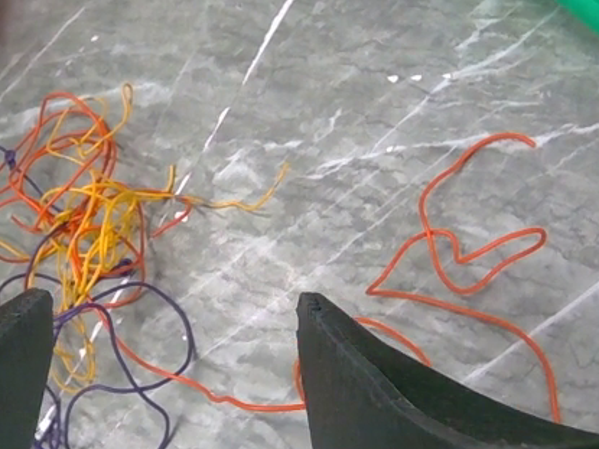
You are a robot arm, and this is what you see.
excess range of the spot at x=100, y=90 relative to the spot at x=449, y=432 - 27.3 centimeters.
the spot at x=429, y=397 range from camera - 8.8 centimeters.
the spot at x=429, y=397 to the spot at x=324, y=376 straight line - 3.3 centimeters.
